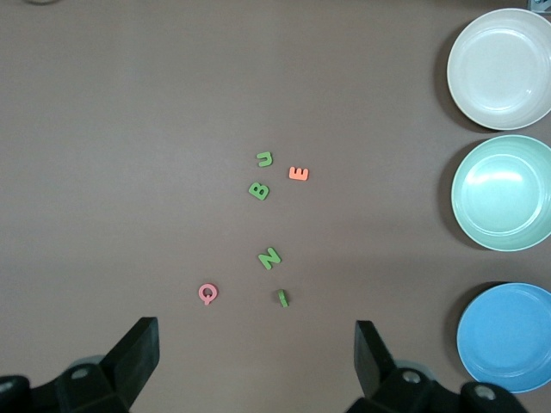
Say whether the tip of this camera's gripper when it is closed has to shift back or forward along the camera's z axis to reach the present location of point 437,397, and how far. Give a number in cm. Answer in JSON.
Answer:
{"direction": "back", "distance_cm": 6.4}

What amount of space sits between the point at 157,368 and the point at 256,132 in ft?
1.54

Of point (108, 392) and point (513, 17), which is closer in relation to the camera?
point (108, 392)

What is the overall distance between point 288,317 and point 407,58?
0.51m

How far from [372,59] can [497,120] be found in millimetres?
239

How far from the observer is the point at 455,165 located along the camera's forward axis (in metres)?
0.58

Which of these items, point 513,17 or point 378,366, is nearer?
point 378,366

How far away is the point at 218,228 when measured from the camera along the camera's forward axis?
1.966ft

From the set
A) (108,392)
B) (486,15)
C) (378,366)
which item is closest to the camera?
(108,392)

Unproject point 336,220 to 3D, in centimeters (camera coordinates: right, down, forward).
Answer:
(10.3, 1.9, 59.5)

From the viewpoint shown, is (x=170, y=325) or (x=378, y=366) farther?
(x=170, y=325)

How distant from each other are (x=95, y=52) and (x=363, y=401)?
0.69m

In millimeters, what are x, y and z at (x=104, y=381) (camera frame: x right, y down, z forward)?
(-53, 53, 101)

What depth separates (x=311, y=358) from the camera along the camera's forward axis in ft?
2.00

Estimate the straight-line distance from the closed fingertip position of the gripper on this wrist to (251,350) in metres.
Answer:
0.49

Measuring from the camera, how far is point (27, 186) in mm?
600

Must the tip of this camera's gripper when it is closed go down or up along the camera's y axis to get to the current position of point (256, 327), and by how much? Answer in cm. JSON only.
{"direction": "down", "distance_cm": 15.2}

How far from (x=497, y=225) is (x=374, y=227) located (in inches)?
8.47

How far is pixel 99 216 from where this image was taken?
60.1 centimetres

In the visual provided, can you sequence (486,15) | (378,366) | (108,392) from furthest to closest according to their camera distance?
(486,15) → (378,366) → (108,392)

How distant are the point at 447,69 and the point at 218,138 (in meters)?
0.41

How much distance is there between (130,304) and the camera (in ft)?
2.00

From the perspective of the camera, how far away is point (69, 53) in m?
0.58

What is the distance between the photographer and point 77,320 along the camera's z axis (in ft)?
2.01

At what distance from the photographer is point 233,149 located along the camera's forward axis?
1.936ft

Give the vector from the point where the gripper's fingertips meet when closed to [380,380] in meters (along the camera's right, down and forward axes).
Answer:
(0.045, -0.004, -0.052)

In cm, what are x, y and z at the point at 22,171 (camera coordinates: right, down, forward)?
(-46.3, -7.0, 59.9)
